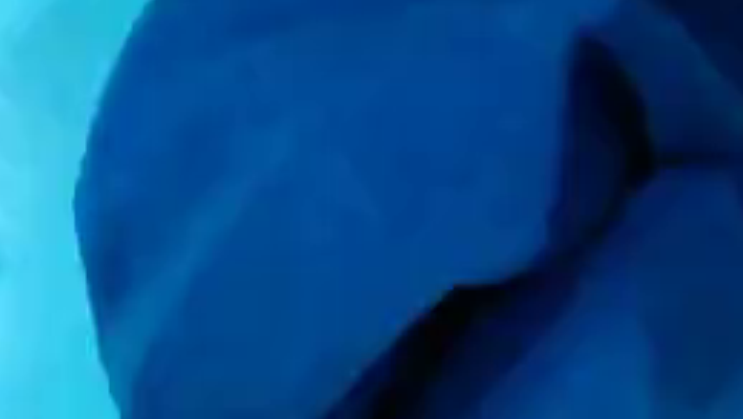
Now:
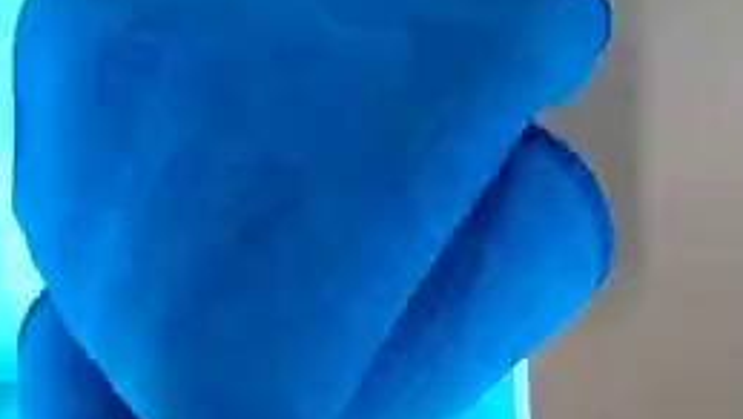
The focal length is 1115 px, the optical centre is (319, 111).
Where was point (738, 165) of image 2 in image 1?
out of view
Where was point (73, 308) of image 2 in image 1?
moved
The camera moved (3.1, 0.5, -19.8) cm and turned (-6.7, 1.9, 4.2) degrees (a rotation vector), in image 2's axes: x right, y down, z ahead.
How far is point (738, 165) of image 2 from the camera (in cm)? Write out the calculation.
Same point in image 1: out of view, so can't triangulate
Estimated depth ≈ 42.4 cm
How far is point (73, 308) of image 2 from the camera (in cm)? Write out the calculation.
Same point in image 1: it moved, so can't triangulate
Estimated depth ≈ 15.2 cm
